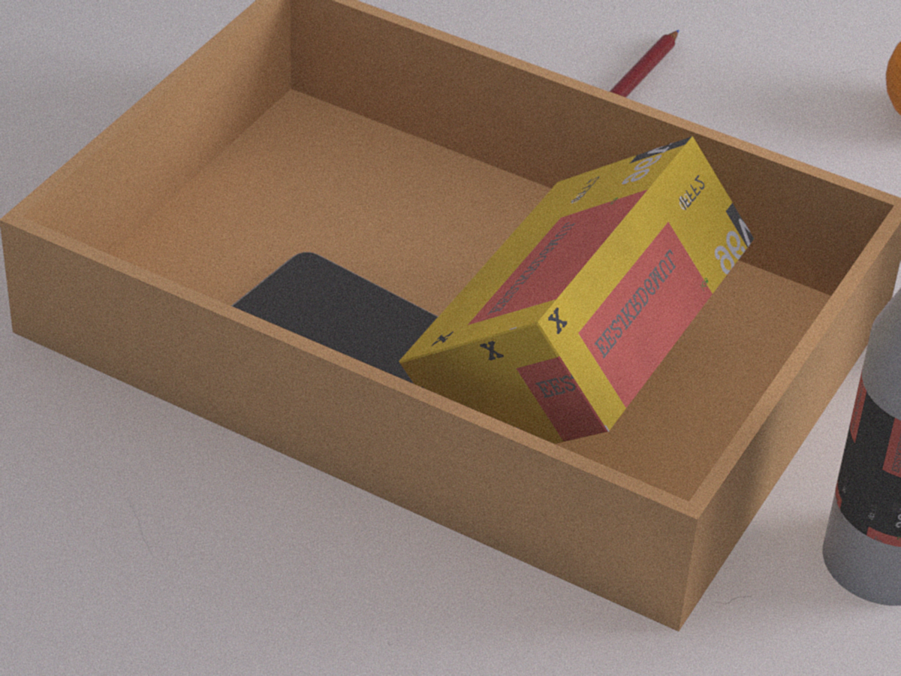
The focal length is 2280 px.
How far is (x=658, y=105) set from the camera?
134.1cm

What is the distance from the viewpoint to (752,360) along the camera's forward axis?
1176mm

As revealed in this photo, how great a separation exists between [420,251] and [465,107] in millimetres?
96

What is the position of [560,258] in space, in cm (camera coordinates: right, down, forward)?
(5.2, -3.8, 108.5)

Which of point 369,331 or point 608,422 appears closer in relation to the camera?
point 608,422

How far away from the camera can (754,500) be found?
1083 millimetres

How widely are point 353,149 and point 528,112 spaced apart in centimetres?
10.8

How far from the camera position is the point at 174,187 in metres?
1.25

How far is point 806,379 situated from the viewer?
3.563 ft

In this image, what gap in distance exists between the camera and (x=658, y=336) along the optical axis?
1083 mm

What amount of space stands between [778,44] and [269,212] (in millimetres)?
350

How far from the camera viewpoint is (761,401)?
1048mm

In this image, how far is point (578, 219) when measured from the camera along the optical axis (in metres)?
1.12

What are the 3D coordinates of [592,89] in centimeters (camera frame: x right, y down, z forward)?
(7.6, -13.3, 122.2)

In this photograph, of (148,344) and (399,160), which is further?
(399,160)

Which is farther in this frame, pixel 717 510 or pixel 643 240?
pixel 643 240

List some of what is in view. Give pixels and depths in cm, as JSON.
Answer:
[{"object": "pen", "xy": [645, 64], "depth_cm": 135.4}]

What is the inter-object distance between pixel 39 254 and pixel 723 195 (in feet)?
1.12
